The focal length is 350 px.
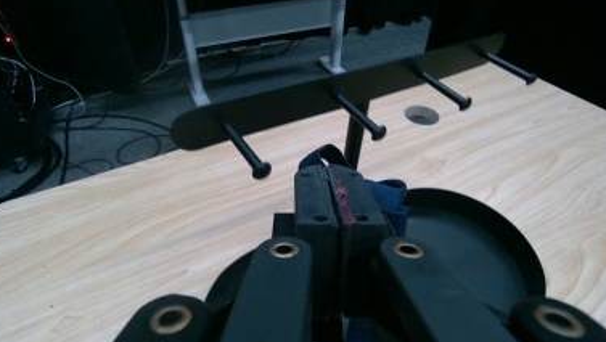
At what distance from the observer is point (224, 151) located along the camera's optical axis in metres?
0.443

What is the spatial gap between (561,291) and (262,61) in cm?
186.6

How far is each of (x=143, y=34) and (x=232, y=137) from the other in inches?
72.72

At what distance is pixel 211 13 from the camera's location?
4.851 ft

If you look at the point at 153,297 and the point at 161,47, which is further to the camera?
the point at 161,47

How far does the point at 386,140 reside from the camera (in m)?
0.466

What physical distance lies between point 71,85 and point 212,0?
0.767m

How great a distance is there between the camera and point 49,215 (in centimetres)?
36.0

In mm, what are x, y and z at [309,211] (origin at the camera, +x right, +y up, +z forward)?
(1, -10, 85)

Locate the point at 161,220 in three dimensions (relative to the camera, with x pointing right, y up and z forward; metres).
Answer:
(-0.149, -0.052, 0.360)

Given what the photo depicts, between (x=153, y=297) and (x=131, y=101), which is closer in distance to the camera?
(x=153, y=297)

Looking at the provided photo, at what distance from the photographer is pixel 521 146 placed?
462 mm

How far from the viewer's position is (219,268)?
0.322 meters

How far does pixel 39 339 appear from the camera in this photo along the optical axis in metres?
0.271

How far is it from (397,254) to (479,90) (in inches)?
22.60

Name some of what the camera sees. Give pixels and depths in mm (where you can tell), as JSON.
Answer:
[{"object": "dark blue strap", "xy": [389, 198]}, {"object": "peg", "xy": [245, 146], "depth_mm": 155}]

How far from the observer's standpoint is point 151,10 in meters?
1.674

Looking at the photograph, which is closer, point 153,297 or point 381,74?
point 381,74
